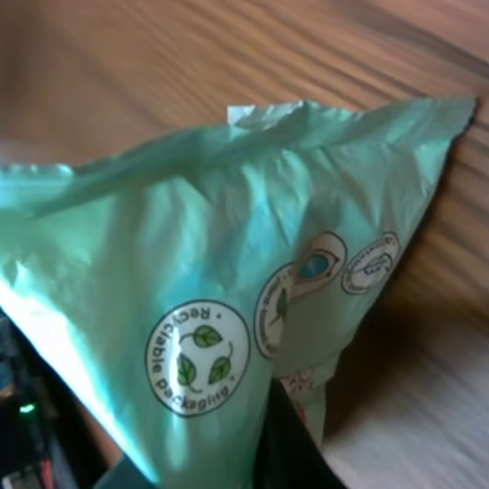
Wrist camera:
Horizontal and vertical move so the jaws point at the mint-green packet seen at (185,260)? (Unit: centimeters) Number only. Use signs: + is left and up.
[0.6, 3.8]
